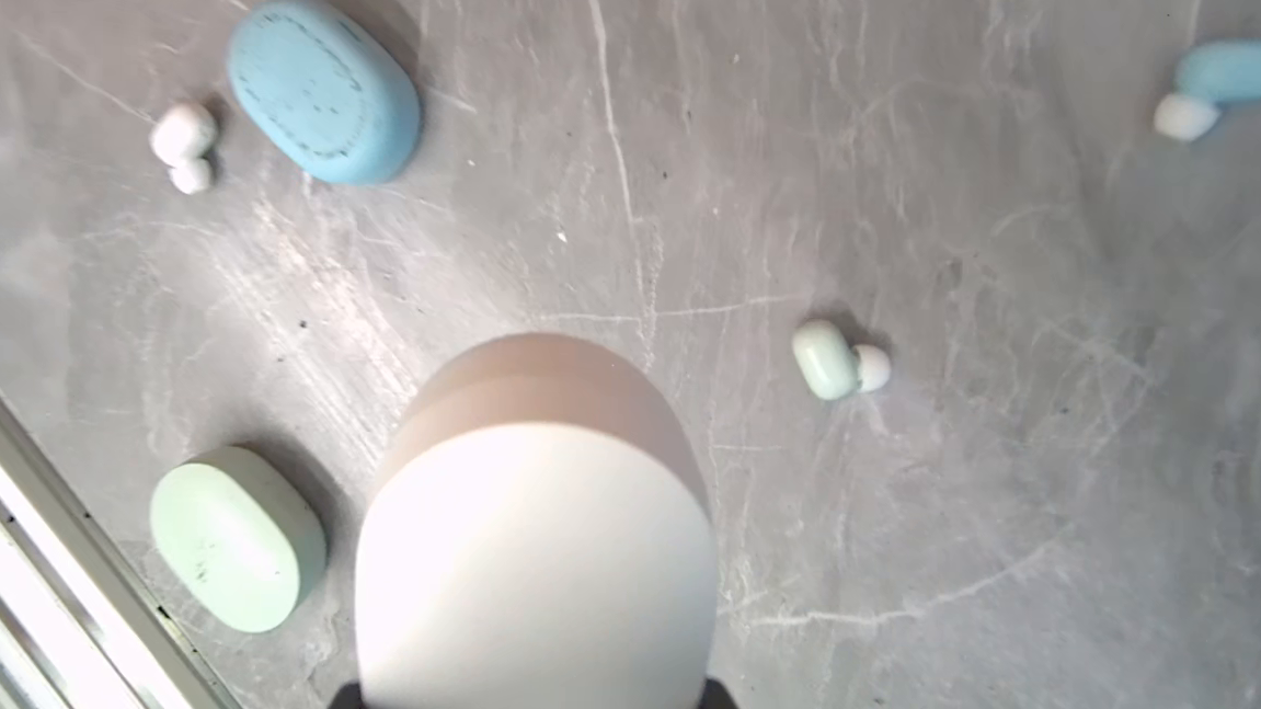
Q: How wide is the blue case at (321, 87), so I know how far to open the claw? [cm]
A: 4.0 cm.
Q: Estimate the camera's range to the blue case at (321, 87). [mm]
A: 211 mm.
